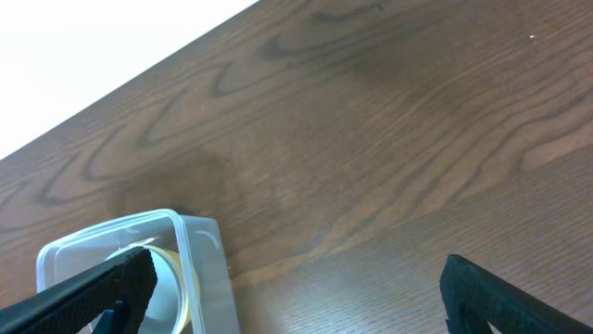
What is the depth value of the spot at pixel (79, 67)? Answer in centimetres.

41.4 cm

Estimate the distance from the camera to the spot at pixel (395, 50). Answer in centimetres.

35.7 cm

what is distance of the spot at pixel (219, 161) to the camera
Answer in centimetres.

39.8 cm

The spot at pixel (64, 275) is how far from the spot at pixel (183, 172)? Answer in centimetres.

17.4 cm

